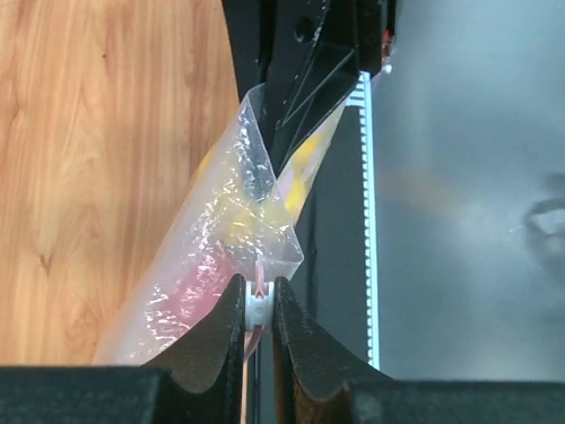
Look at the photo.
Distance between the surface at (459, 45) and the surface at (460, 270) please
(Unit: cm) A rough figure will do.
~28 centimetres.

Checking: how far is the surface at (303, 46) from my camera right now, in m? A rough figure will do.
~0.17 metres.

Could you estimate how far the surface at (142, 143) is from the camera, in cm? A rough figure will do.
~46 centimetres.

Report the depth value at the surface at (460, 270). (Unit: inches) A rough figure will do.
~20 inches.

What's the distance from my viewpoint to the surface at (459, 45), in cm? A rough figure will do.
~57 centimetres.

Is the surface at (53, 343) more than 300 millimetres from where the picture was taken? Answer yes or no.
Yes.

